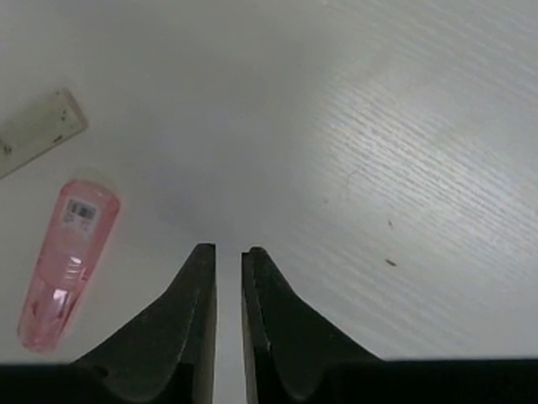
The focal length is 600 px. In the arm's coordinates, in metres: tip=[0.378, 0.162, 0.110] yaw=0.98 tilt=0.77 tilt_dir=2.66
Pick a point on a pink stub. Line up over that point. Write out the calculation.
Pink stub: at (86, 208)
Where the gripper would land: (258, 193)
Error right in the picture ≈ -0.078 m
Error up in the picture ≈ -0.006 m
Picture right, in the arm's axes = (cos(yaw), sin(yaw)) = (cos(0.98), sin(0.98)) = (0.557, 0.830)
Picture up, in the arm's axes = (-sin(yaw), cos(yaw)) = (-0.830, 0.557)
Move = error right × picture right + error up × picture up = -0.078 × (0.557, 0.830) + (-0.006) × (-0.830, 0.557) = (-0.038, -0.068) m
Target = tip + move = (0.378, 0.162) + (-0.038, -0.068) = (0.340, 0.094) m
Distance to move = √((-0.038)² + (-0.068)²) = 0.078 m
Lined up to begin with (within 0.02 m)? 0.078 ≥ 0.02, so no
